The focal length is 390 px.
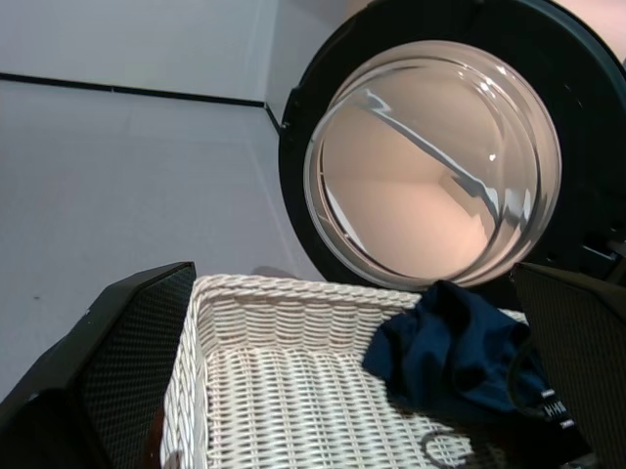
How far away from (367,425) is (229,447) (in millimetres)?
110

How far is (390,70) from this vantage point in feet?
1.339

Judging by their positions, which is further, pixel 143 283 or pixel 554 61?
pixel 554 61

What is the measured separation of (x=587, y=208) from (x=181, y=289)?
418 mm

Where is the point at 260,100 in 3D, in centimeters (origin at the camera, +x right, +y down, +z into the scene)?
(-26.1, -69.5, 190.1)

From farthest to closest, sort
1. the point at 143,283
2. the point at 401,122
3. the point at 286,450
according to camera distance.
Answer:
the point at 401,122
the point at 286,450
the point at 143,283

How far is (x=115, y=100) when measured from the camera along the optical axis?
61.80 inches

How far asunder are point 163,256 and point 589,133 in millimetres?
825

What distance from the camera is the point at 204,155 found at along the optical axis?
1.343 m

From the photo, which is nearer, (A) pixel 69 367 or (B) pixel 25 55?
(A) pixel 69 367

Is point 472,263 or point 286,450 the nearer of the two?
point 286,450

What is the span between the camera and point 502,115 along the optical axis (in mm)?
373

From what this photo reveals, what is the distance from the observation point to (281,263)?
38.60 inches

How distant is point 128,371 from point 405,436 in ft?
0.958

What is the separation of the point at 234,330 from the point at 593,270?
0.370 m

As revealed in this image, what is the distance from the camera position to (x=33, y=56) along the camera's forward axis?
155.0 cm

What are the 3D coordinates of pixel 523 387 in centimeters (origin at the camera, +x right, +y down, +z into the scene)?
(16.6, 11.7, 30.0)

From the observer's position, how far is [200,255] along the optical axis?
92.6 cm

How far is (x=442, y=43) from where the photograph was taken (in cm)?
39.7

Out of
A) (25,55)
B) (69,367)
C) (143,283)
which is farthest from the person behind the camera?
(25,55)

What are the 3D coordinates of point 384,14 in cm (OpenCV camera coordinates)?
(7.9, -25.1, 42.2)

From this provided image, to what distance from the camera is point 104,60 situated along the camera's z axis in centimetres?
162.2

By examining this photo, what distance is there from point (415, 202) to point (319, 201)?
122mm
